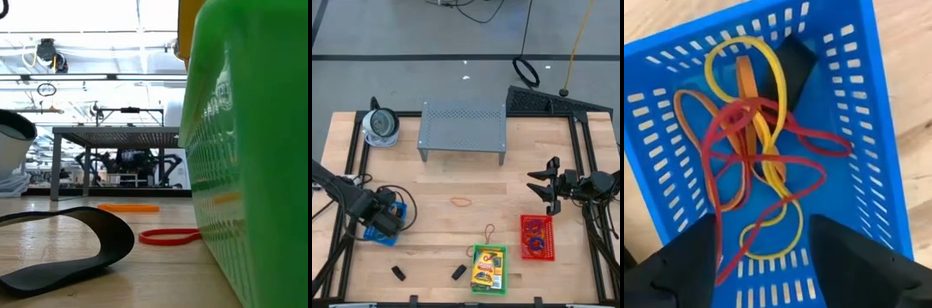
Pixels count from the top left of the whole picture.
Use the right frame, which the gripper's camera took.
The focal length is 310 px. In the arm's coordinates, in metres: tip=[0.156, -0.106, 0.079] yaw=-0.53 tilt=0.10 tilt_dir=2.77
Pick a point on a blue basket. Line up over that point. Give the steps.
Blue basket: at (810, 193)
Spot straight below the gripper: (766, 158)
Offset right in the picture ~ 0.028 m
Offset up in the picture ~ -0.028 m
Picture right, in the arm's axes = (cos(yaw), sin(yaw)) = (cos(-0.53), sin(-0.53)) = (0.863, -0.506)
Picture up, in the arm's axes = (-sin(yaw), cos(yaw)) = (0.506, 0.863)
Move = offset right * picture right + offset up * picture up = 0.028 * (0.863, -0.506) + (-0.028) * (0.506, 0.863) = (0.010, -0.038) m
New position = tip + move = (0.156, -0.106) + (0.010, -0.038) = (0.166, -0.144) m
Distance to move = sqrt(0.010**2 + (-0.038)**2) = 0.039 m
Already lined up (within 0.02 m)? 0.039 >= 0.02, so no
